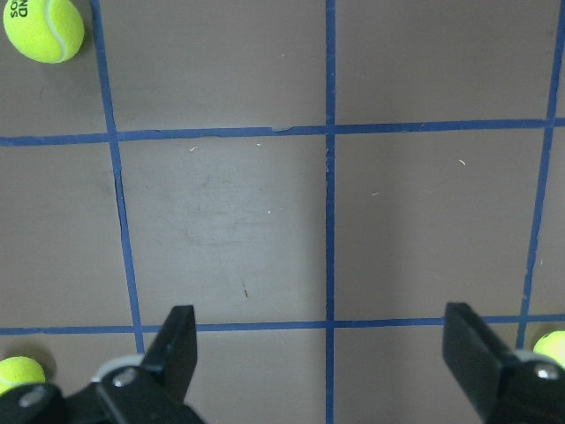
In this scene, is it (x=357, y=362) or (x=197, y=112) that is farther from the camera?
(x=357, y=362)

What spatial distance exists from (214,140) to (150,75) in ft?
0.310

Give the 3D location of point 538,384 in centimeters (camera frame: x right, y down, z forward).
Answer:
(5.7, 4.0, 9.4)

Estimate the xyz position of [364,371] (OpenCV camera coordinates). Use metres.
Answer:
(0.096, 0.207, 0.530)

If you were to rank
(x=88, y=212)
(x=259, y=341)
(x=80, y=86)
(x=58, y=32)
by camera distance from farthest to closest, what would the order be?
(x=259, y=341) → (x=88, y=212) → (x=80, y=86) → (x=58, y=32)

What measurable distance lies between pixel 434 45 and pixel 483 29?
0.051 metres

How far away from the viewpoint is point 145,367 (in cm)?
10.8

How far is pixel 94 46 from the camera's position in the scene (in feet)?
1.406

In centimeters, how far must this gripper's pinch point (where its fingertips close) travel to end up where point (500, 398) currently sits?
7.3

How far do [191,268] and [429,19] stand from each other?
0.378 m

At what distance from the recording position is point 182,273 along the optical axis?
49.5cm

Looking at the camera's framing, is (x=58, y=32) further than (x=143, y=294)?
No

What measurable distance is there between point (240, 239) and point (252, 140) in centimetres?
11.7

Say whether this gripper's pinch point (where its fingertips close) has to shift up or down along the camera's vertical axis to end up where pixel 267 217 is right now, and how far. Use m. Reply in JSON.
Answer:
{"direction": "up", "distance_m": 0.030}

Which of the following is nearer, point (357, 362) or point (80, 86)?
point (80, 86)

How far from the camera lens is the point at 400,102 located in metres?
0.444

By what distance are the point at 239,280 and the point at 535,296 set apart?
14.20 inches

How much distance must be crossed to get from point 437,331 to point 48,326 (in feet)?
1.591

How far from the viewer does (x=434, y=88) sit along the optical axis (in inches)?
17.31

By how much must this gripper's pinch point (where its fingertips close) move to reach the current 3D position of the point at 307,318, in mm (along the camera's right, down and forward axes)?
(11, 95, 351)

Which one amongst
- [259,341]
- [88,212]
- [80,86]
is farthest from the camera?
[259,341]

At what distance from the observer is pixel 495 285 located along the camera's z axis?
0.499 metres

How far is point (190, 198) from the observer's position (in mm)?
471

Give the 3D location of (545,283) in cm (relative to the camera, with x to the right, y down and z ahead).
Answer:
(30.9, 8.8, 49.8)

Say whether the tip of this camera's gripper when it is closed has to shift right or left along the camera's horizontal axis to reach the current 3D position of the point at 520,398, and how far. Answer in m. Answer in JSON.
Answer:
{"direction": "right", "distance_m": 0.038}

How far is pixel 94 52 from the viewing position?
43.0cm

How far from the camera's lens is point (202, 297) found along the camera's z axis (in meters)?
0.503
